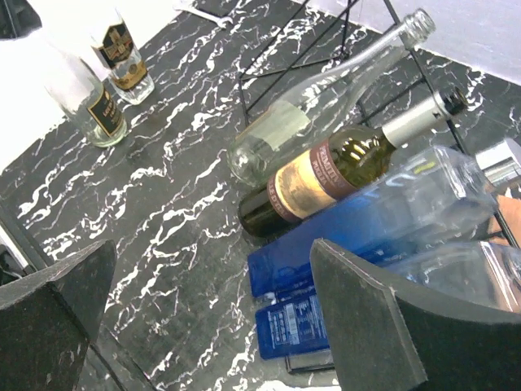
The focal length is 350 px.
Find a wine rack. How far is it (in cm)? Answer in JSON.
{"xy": [243, 79], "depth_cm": 67.6}
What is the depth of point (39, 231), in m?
0.62
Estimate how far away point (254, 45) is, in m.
0.71
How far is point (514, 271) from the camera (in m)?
0.23
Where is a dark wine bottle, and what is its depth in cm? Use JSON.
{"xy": [342, 164], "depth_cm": 37.6}
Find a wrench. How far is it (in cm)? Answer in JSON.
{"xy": [225, 20], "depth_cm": 76.0}
